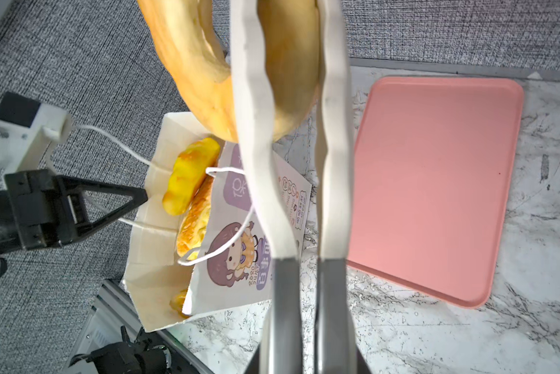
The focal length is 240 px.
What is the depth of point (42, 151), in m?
0.249
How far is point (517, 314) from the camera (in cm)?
35.8
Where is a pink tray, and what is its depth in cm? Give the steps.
Location: (439, 127)
Edge pixels: (411, 288), (447, 78)
Span in pixels = √((447 − 411)² + (288 − 78)²) = 213 px
Actual span ≈ 38.3 cm
Depth = focal length × actual span / span in pixels = 240 × 38.3 / 213 = 43.2 cm
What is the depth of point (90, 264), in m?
0.665
